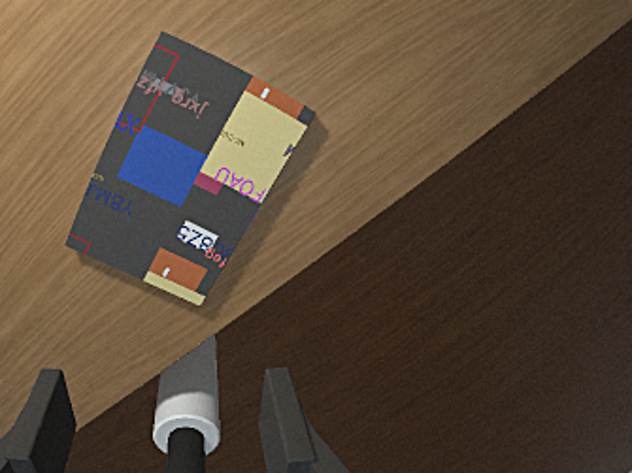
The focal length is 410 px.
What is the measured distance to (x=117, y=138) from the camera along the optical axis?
1.094 ft

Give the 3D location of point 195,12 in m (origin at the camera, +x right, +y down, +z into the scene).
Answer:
(-0.094, -0.206, 0.324)

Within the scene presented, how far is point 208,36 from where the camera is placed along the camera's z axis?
335 mm

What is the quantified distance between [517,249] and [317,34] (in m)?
1.284

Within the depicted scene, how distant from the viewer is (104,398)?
0.436 meters

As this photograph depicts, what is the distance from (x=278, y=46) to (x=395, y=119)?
0.134 m

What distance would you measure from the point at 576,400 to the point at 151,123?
248.6 centimetres

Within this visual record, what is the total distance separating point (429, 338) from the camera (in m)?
1.434

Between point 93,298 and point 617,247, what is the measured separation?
2.007 m

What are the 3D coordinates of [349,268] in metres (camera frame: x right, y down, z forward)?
(0.104, 0.095, 1.249)

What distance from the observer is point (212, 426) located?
1.527 feet

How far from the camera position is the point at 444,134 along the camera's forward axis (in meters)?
0.425

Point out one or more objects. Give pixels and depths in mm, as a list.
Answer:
- book (185,168): 360 mm

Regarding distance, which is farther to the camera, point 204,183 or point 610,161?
point 610,161

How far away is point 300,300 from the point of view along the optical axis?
1.247 metres

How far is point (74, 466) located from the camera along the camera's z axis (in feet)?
4.215

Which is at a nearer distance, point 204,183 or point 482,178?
point 204,183

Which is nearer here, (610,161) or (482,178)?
(482,178)
